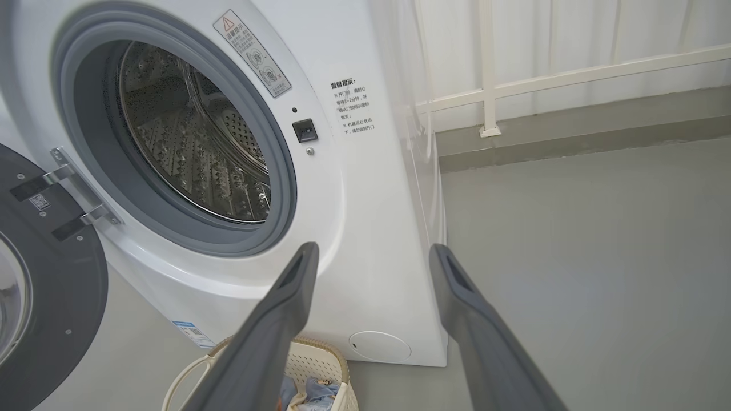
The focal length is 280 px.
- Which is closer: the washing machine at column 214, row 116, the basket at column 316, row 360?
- I'd say the basket.
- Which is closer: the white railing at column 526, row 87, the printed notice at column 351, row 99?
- I'd say the printed notice.
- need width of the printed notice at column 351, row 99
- I'd say 3.0 cm.
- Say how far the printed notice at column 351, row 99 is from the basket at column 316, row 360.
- Around 42.9 cm.
